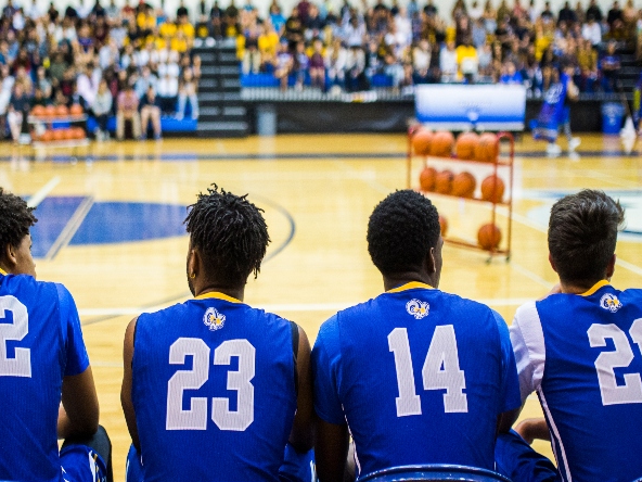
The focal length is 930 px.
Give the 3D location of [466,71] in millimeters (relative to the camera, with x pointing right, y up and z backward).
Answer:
(3567, 4157, -22849)

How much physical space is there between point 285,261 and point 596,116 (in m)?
16.9

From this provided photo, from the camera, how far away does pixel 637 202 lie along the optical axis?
38.4ft

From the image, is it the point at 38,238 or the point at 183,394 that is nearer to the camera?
the point at 183,394

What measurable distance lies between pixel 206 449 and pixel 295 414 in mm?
335

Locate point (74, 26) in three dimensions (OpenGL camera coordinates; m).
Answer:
(-6.17, 5.36, -22.92)

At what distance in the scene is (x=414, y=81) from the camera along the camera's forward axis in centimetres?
2311

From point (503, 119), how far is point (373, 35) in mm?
13790

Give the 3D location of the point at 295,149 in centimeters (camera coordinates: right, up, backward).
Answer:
(-51, 183, -1847)

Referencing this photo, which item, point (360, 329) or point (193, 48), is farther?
point (193, 48)

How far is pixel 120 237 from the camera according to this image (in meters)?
9.47

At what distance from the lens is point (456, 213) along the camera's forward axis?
11.2 m

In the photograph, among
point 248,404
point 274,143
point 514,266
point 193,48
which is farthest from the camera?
point 193,48

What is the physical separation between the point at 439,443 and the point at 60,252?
6880mm

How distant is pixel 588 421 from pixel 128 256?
6.49 m

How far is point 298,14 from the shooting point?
2480 centimetres

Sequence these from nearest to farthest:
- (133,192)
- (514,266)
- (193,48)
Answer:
(514,266) → (133,192) → (193,48)

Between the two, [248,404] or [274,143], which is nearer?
[248,404]

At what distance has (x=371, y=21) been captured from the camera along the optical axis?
24.3m

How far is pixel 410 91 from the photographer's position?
22782 mm

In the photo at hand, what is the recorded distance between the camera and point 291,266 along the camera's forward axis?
8.14m

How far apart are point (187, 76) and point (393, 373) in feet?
64.4

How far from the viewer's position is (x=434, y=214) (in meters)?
2.88
